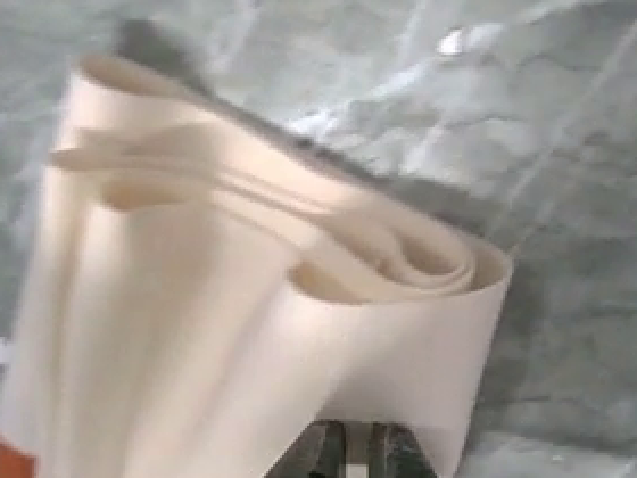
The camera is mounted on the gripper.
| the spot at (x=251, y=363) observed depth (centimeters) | 15.8 |
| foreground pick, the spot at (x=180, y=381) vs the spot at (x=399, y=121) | spot at (x=399, y=121) |
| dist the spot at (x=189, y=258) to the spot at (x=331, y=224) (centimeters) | 2.4 |
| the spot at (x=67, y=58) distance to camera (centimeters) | 15.8 |
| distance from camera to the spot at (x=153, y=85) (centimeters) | 15.1 |
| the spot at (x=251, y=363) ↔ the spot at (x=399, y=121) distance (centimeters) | 4.6 |
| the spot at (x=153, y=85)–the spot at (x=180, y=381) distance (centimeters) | 4.8 |
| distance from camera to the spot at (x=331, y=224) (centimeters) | 14.7 |
